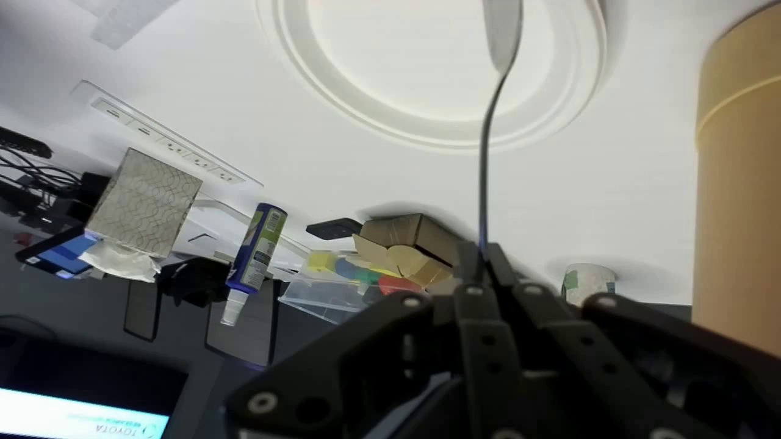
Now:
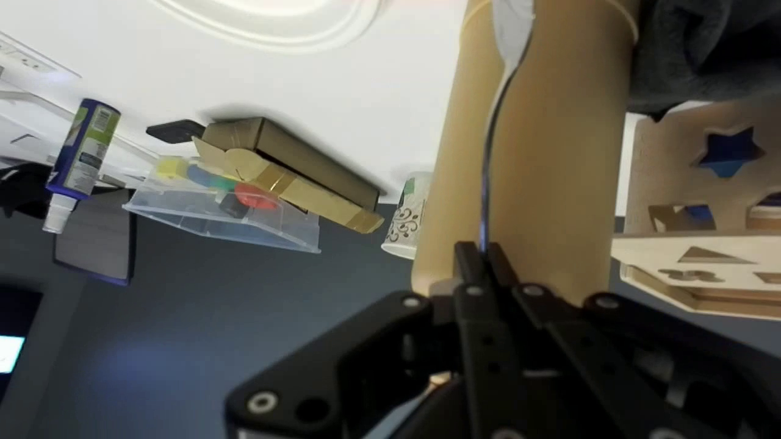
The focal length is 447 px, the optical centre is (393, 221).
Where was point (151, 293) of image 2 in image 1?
hidden
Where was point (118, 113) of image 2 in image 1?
[286, 214]
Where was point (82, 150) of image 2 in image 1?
[256, 249]
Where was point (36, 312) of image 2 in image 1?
[181, 392]
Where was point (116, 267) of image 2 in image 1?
[259, 355]
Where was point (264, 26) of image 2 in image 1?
[449, 132]
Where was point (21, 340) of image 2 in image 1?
[166, 419]
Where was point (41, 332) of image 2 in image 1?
[183, 412]
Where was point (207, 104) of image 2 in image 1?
[368, 204]
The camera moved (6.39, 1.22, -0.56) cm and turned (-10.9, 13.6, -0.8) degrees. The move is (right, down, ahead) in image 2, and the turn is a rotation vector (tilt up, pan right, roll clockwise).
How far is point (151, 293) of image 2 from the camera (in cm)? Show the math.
Match in image 1: hidden, so can't triangulate
Depth ≈ 238.6 cm
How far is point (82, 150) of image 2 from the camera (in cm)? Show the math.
Match in image 1: (256, 249)
Lens distortion: small
Corrected for the turn = (256, 249) rotated by (10.9, -13.6, 0.8) degrees = (127, 159)
Shift in x = 127 − 82 = 45 px
Pixels from centre = 127 − 393 = -266 px
Depth = (focal length × move right − pixels from centre × move ahead) / shift = (447 × 6.39 − (-266) × (-0.56)) / 45 = (2856.33 − 148.96) / 45 = 2707.37 / 45 = 60.2 cm
